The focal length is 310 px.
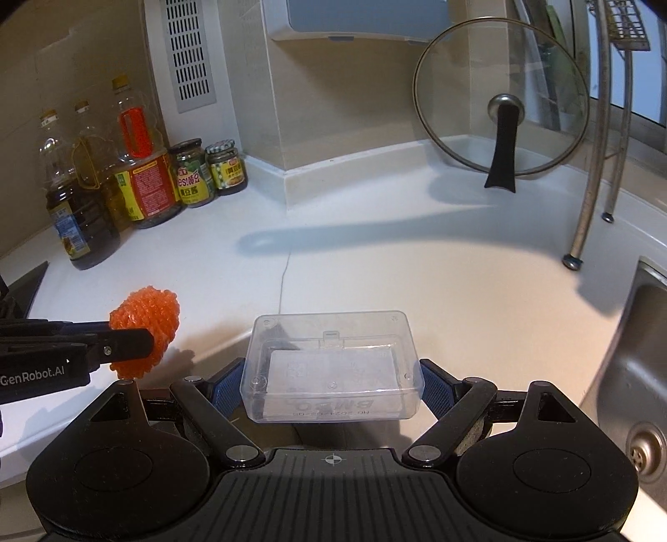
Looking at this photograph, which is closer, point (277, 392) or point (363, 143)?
point (277, 392)

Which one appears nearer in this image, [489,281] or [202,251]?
[489,281]

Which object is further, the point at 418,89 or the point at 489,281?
the point at 418,89

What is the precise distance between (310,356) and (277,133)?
389 millimetres

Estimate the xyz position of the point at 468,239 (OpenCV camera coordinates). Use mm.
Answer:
(171, -61, 361)

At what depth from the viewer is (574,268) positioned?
293 millimetres

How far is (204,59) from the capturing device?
451 millimetres

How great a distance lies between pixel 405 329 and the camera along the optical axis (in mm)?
142

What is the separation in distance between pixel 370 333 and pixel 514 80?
669mm

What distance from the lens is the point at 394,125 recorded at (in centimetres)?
50.5

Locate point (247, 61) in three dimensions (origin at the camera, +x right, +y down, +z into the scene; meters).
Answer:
(-0.137, -0.368, 0.395)

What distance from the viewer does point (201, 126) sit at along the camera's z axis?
526 mm

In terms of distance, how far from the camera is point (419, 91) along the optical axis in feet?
1.599

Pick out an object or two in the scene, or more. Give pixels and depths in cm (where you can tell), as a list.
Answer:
- clear plastic box (333, 366)
- white countertop (375, 267): 33.3 cm

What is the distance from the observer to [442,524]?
3.7 centimetres

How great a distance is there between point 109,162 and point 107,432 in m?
0.577

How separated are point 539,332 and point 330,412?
225 mm

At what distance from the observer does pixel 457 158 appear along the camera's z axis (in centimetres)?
55.4
